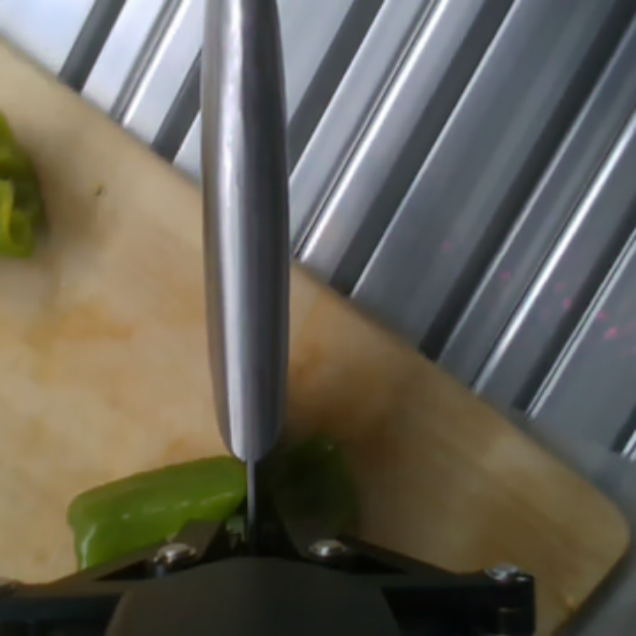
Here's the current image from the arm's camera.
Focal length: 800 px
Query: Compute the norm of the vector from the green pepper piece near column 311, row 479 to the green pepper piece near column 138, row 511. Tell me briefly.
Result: roughly 5.4 centimeters
